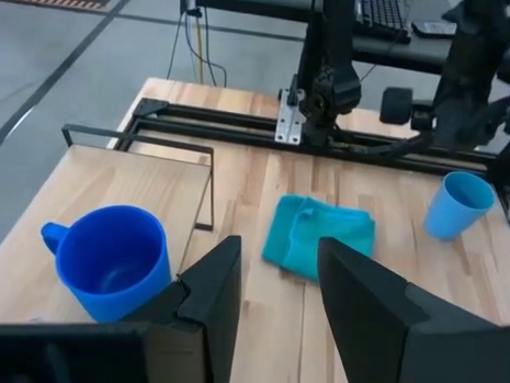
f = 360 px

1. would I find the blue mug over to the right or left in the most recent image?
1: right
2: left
2
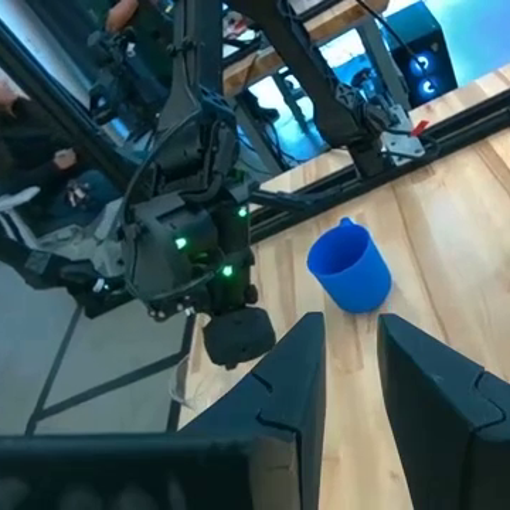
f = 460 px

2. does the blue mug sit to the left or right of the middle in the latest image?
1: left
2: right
2
